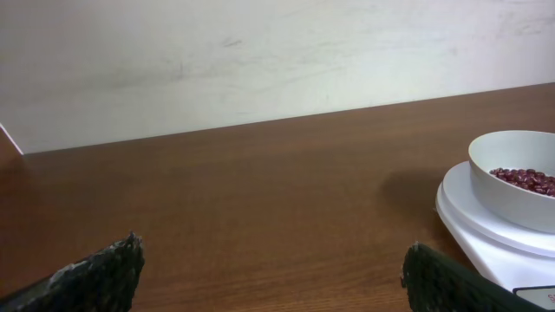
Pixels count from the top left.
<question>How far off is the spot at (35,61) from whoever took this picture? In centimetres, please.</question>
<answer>53.5 centimetres</answer>
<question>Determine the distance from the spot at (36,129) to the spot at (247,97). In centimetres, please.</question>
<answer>46.1 centimetres</answer>
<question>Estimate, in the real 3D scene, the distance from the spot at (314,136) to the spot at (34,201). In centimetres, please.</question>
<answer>48.9 centimetres</answer>
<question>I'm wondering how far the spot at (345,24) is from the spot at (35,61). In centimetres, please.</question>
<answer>60.1 centimetres</answer>
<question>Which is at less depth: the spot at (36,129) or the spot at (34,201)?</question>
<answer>the spot at (34,201)</answer>
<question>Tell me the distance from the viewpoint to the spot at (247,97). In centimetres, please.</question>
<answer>60.0 centimetres</answer>
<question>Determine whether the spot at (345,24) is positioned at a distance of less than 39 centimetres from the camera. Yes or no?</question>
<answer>no</answer>
